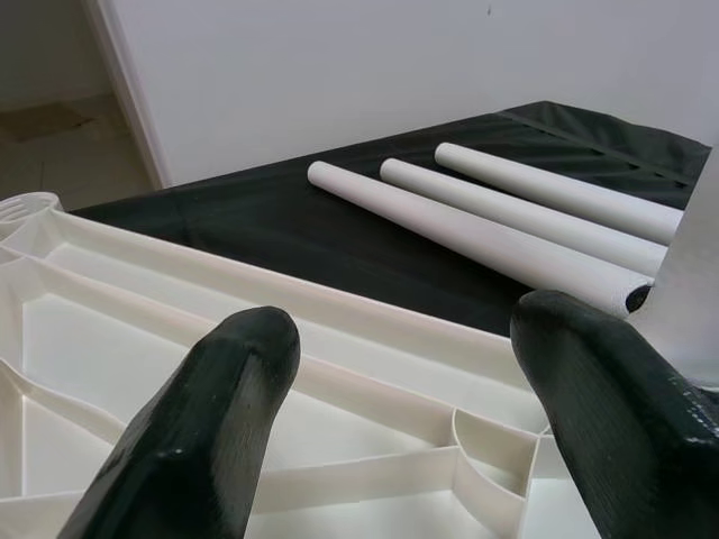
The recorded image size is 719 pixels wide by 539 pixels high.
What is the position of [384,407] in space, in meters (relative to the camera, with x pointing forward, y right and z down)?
(0.224, 0.008, 0.065)

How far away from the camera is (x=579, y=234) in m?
0.37

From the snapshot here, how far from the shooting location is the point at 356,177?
0.46 meters

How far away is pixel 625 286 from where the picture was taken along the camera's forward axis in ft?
0.89

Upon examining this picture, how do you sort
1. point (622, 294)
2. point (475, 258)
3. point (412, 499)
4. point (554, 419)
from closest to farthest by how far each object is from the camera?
point (554, 419) → point (412, 499) → point (622, 294) → point (475, 258)

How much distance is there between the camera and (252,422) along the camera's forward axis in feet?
0.24

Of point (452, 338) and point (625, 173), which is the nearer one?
point (452, 338)

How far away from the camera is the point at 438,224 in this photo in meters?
0.37

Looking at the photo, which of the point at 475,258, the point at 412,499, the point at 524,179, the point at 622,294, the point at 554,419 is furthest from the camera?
the point at 524,179

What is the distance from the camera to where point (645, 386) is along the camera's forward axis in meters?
0.06

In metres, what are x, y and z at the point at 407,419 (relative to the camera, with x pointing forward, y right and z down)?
(0.218, 0.019, 0.069)

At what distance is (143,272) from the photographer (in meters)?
0.34

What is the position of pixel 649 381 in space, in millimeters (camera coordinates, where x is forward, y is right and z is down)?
(64, 40, 15)

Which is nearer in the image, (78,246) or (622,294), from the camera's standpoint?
(622,294)

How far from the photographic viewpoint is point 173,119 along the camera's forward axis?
23.39 inches

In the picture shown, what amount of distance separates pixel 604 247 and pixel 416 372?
8.01 inches

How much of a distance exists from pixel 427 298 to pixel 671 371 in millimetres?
271

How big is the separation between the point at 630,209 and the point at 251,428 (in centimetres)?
40.1

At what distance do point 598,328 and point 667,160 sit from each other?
0.61 m

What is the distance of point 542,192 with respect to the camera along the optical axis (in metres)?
0.45

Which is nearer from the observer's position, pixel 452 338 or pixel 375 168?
pixel 452 338

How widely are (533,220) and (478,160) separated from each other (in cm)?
14.4

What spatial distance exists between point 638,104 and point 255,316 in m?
0.98
